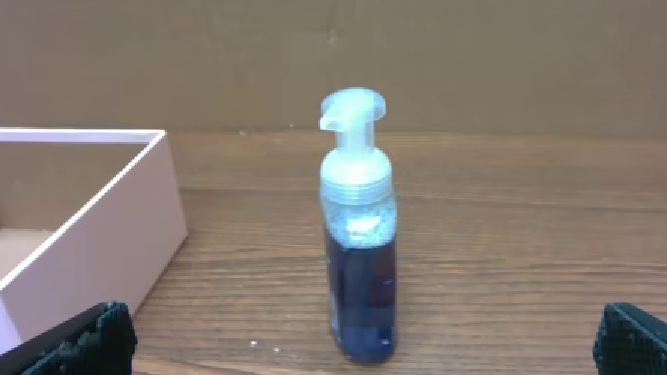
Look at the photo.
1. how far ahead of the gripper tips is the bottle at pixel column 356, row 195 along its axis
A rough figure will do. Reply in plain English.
15 centimeters or so.
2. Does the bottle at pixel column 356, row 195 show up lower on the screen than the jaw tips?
No.
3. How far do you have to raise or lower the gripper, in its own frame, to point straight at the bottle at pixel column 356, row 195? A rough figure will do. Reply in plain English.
Move the gripper 6 centimeters down.
